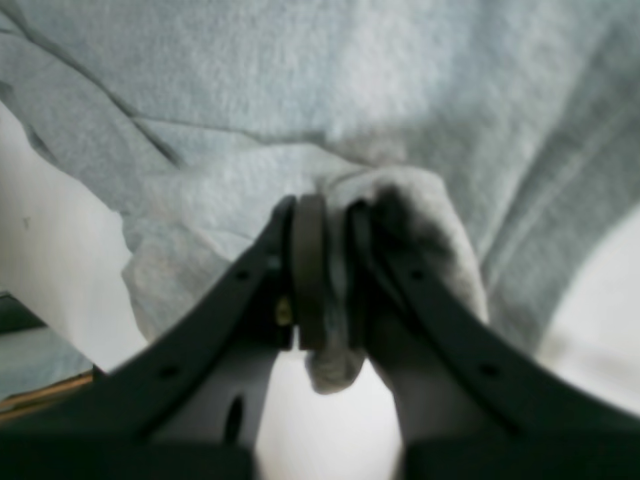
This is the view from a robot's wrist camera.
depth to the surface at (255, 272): 3.3 inches
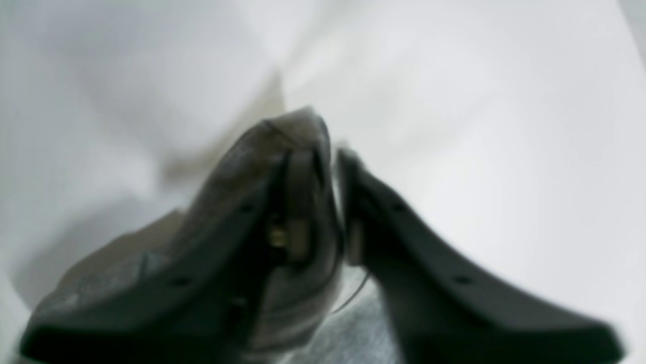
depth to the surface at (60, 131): 6.2 inches
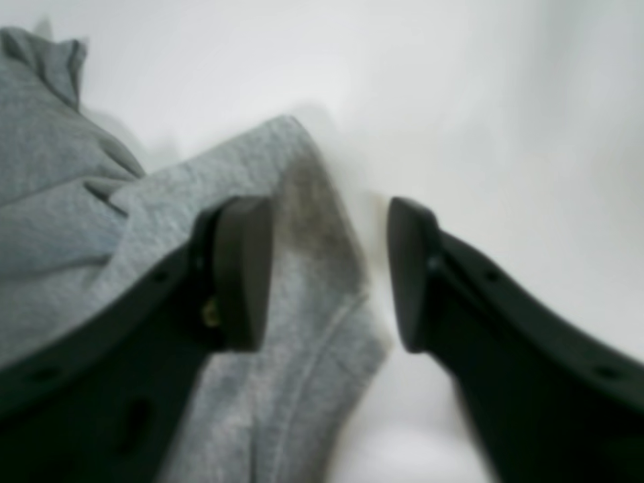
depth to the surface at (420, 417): 5.1 inches
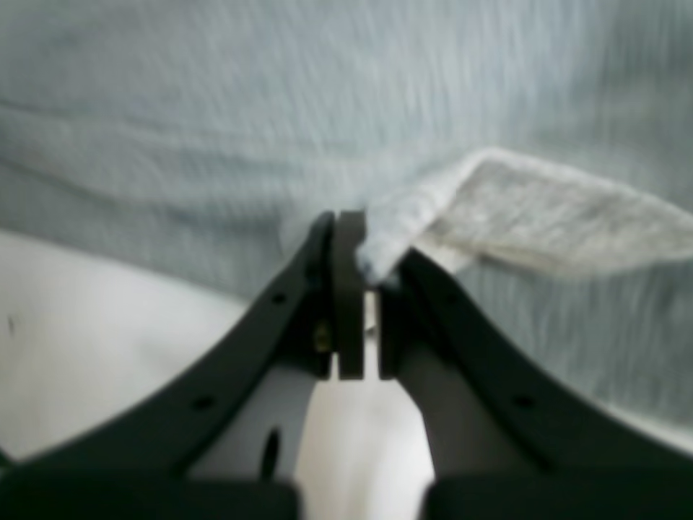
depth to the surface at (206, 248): 9.5 inches
